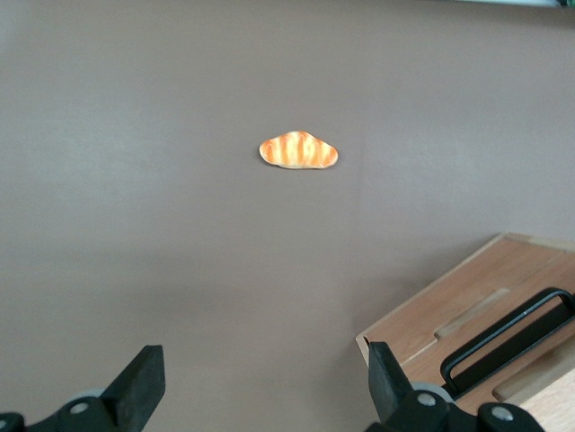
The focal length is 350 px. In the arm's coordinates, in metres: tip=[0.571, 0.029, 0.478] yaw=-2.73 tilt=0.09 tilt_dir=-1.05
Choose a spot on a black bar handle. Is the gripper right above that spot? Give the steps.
Black bar handle: at (548, 294)
Going straight down, the gripper lands at: (284, 229)
Gap right in the picture ≈ 0.300 m
Gap up in the picture ≈ -0.050 m
Picture right, in the arm's axes = (cos(yaw), sin(yaw)) = (cos(-2.73), sin(-2.73)) = (-0.916, -0.400)
Picture up, in the arm's axes = (-sin(yaw), cos(yaw)) = (0.400, -0.916)
Move = gap right × picture right + gap up × picture up = 0.300 × (-0.916, -0.400) + (-0.050) × (0.400, -0.916) = (-0.295, -0.074) m
Target = tip + move = (0.571, 0.029) + (-0.295, -0.074) = (0.276, -0.045) m
Length of the move = √((-0.295)² + (-0.074)²) = 0.304 m
Lined up (within 0.02 m)? 0.304 ≥ 0.02, so no
